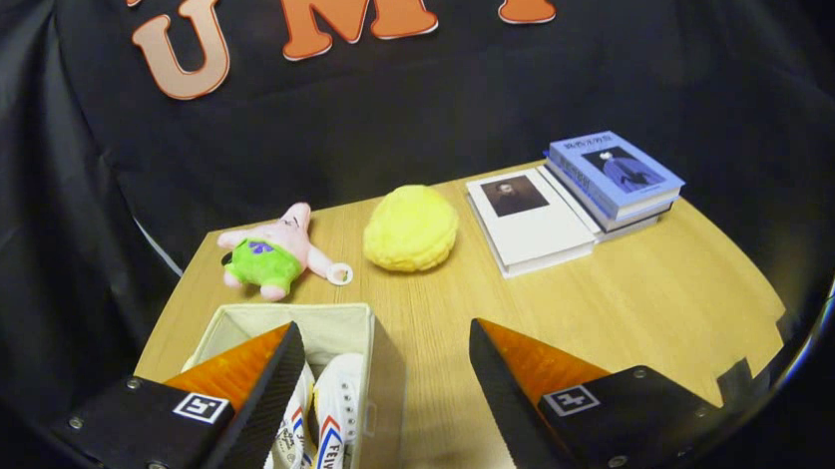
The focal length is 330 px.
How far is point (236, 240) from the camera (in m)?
0.535
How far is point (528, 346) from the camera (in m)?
0.109
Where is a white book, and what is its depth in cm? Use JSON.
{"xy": [530, 220], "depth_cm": 52.9}
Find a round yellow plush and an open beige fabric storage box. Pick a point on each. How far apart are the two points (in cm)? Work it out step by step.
Round yellow plush: at (411, 228), depth ≈ 49.2 cm
Open beige fabric storage box: at (375, 359), depth ≈ 24.5 cm
Difference in the image plane ≈ 11.2 cm
Depth difference = 49.2 − 24.5 = 24.7 cm
Total distance = √(difference in the image plane² + depth difference²) = √(11.2² + 24.7²) = 27.1 cm
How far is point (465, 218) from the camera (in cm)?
64.2
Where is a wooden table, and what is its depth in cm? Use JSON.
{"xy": [634, 299], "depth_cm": 35.0}
